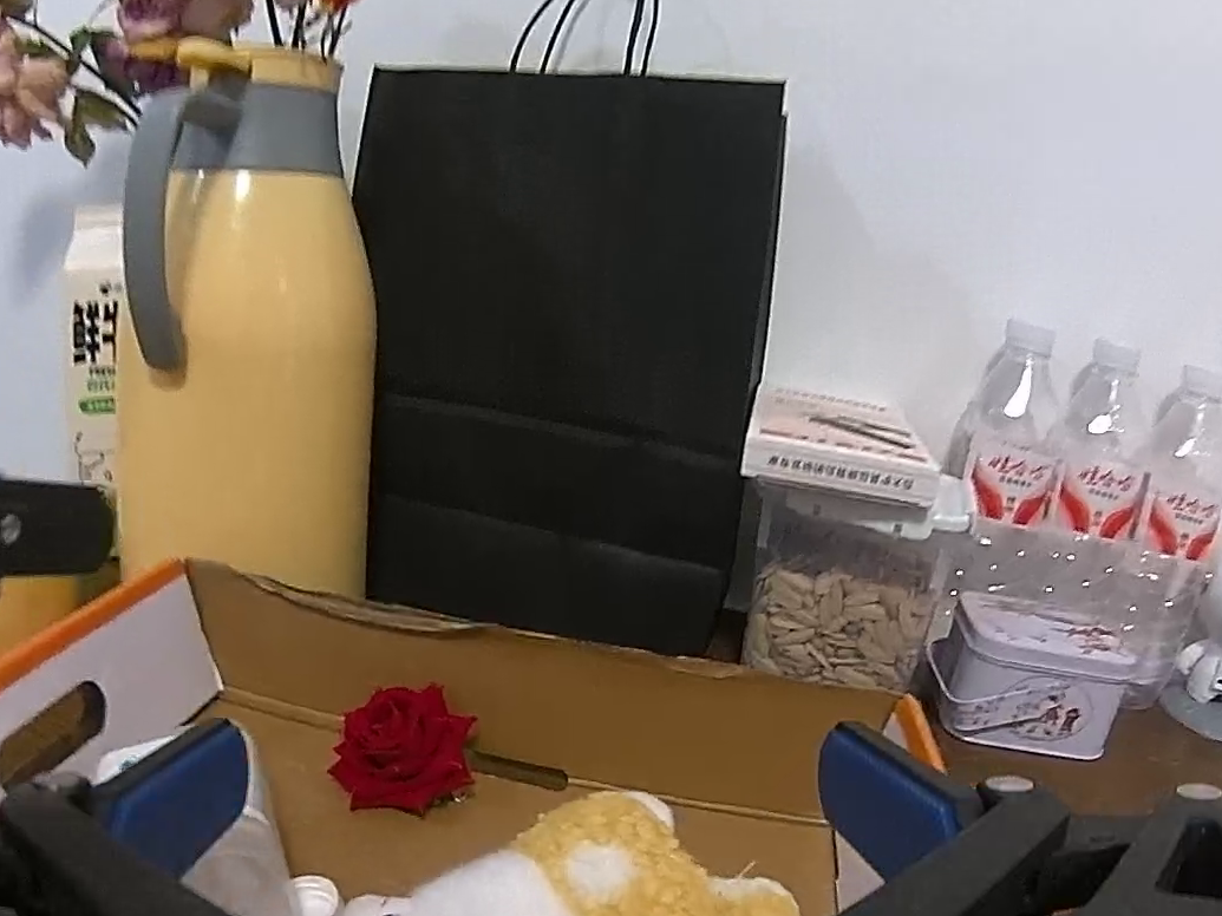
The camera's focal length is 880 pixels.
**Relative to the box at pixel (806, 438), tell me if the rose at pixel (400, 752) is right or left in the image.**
Left.

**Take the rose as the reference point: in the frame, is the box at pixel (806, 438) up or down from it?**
Up.

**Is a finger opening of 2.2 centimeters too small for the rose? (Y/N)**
Y.

